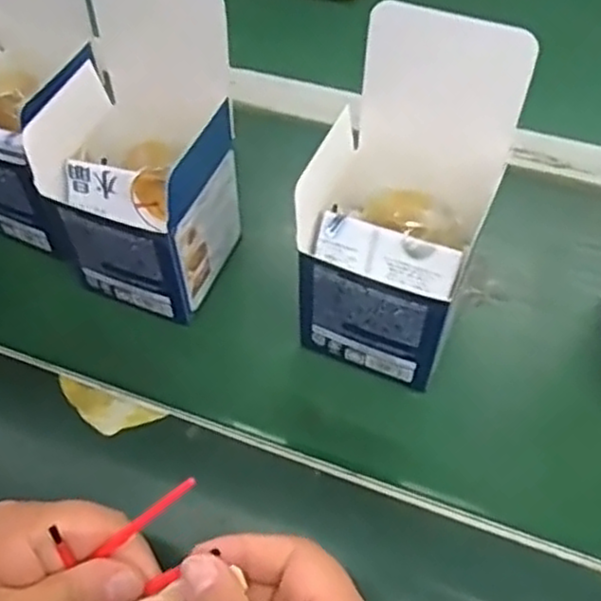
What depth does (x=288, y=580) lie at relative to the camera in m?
0.297

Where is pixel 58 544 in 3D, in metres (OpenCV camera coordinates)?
(-0.104, 0.104, 0.312)

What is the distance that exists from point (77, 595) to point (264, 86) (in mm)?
424

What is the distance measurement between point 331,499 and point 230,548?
9.9 cm

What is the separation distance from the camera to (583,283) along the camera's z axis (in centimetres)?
47.9

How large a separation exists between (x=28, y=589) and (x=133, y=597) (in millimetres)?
43

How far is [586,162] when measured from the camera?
1.727ft

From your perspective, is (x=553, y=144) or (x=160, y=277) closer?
(x=160, y=277)

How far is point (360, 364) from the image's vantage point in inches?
17.17

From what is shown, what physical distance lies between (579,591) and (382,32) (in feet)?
0.944

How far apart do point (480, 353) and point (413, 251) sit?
105 millimetres

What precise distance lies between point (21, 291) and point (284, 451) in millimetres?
263

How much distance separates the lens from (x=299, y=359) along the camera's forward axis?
0.463 meters

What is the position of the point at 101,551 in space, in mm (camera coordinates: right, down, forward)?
(-86, 108, 316)

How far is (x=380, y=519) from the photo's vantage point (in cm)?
38.7

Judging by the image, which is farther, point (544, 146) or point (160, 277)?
point (544, 146)

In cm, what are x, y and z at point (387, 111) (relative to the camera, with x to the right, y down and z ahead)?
(4.6, -10.2, 39.4)

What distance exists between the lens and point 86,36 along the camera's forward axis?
426 mm

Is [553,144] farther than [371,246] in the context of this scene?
Yes

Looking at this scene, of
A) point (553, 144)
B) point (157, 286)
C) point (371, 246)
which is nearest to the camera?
point (371, 246)

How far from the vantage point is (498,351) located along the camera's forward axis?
0.454 m

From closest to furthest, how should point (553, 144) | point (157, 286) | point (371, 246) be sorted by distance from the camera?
1. point (371, 246)
2. point (157, 286)
3. point (553, 144)

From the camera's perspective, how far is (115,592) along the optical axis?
30.9 cm
